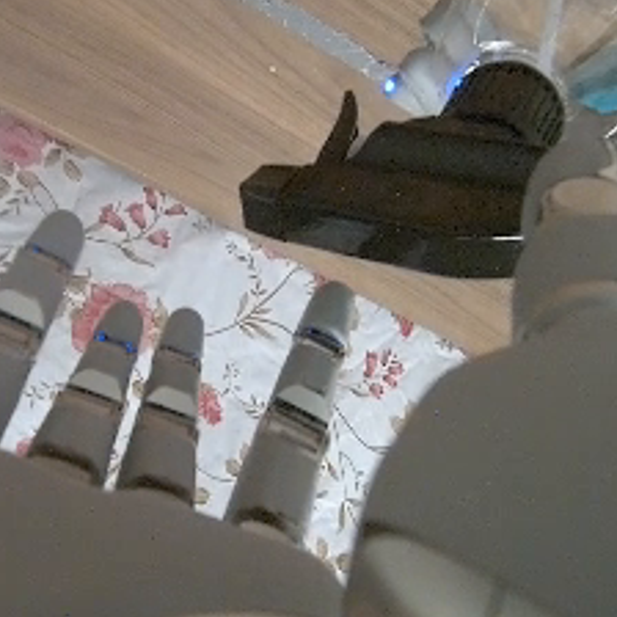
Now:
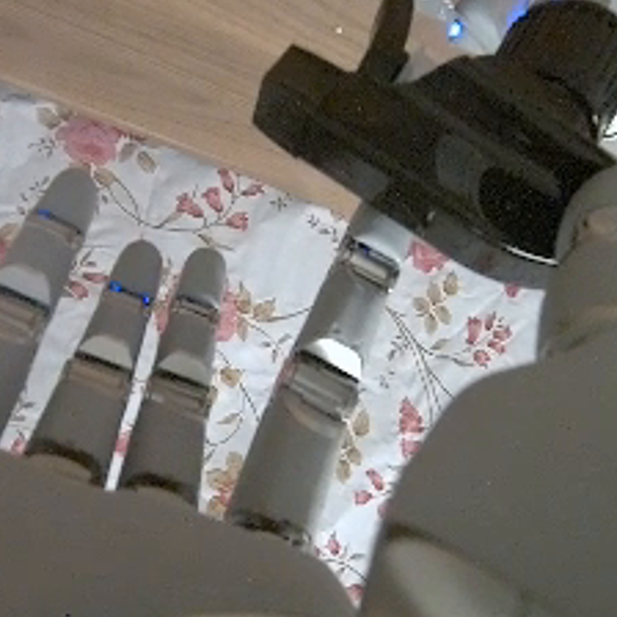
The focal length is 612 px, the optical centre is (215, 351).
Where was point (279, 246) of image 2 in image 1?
[198, 268]
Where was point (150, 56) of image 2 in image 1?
[87, 66]
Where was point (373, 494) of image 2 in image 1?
hidden
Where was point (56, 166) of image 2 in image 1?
out of view
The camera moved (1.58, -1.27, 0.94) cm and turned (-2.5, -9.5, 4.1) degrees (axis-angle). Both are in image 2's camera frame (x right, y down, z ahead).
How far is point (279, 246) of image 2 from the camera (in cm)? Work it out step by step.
Match in image 1: (198, 268)
Lens distortion: small, but non-square pixels can throw off triangulation
Estimated depth ≈ 62.7 cm
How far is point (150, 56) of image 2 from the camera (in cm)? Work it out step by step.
Match in image 1: (87, 66)
Lens distortion: small, but non-square pixels can throw off triangulation
Estimated depth ≈ 49.8 cm
